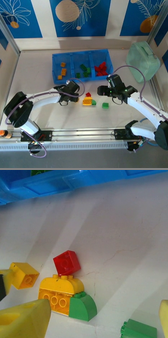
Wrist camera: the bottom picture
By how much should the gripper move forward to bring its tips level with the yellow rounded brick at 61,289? 9.3 cm.
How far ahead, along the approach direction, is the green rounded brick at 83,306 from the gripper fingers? 7.2 cm.
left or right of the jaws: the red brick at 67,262 Left.
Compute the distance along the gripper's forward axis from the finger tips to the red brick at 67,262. 12.0 cm.
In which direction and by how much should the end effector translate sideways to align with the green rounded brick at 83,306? 2.9 cm to the left.
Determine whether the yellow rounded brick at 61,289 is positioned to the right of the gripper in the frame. No.
